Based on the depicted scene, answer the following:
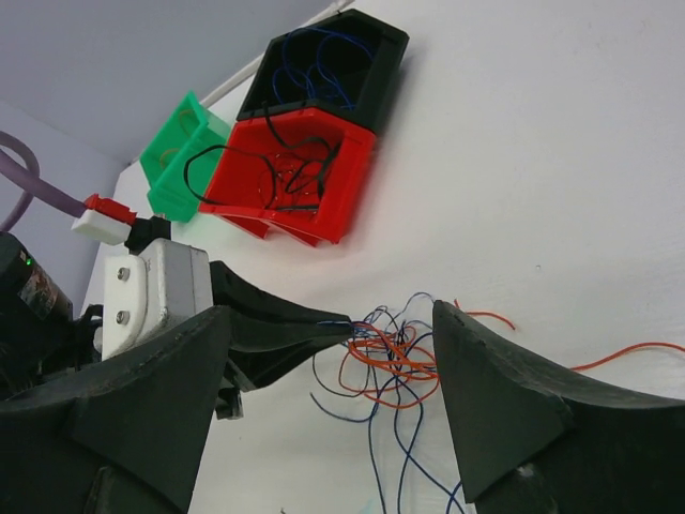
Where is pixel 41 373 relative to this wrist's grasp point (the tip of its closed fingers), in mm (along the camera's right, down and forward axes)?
(-161, 43, 80)

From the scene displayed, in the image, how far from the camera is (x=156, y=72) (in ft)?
2.480

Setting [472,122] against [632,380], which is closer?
[632,380]

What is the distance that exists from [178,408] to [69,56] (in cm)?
85.2

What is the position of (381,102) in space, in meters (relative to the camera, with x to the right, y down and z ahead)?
(0.038, -0.160, 0.427)

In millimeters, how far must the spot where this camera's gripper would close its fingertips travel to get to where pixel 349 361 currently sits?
240

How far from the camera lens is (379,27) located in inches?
17.27

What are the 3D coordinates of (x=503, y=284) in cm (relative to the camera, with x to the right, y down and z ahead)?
(11.9, 1.8, 31.6)

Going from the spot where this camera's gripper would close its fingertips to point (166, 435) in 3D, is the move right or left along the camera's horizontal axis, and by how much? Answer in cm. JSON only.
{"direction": "left", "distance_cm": 3.6}

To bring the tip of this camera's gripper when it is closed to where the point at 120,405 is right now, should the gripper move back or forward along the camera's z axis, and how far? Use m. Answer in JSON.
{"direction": "back", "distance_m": 0.072}

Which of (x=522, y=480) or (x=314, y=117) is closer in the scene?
(x=522, y=480)

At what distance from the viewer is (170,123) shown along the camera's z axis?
2.145 ft

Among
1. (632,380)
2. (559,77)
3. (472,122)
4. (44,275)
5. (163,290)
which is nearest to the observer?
(163,290)

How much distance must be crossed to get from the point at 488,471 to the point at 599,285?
0.752 feet

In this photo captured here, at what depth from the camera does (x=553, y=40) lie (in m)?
0.364

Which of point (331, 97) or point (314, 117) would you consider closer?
point (314, 117)

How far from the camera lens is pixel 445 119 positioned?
40.9 centimetres

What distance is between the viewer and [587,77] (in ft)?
1.091

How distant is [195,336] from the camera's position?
0.115 metres

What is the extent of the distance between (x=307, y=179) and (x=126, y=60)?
1.615 feet

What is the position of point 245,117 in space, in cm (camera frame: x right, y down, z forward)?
(-11.5, -16.6, 48.9)

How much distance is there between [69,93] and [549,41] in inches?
32.88

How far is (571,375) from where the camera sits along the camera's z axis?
0.084m

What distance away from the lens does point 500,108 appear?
37.3cm

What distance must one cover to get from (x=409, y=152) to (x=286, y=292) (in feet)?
0.642

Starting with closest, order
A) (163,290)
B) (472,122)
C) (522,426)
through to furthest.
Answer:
(522,426) < (163,290) < (472,122)

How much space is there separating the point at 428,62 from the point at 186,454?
17.72 inches
